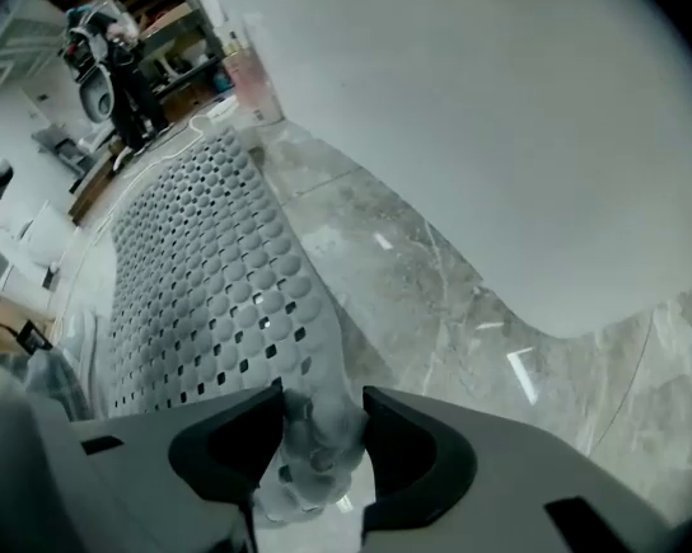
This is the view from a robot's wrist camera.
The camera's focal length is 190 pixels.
What distance separates point (249, 287) from the camera (cm)? Digits only.

11.9

What distance is point (370, 226) from the camera at (cm)? Digits only.

18.0

Give the depth of point (478, 341) relative to the camera. Answer in cm. Digits only.

12.2

What is the depth value of point (412, 384) (cm)? Digits only.

11.5

I want the one farther from the camera, point (443, 243) or point (468, 376).

point (443, 243)

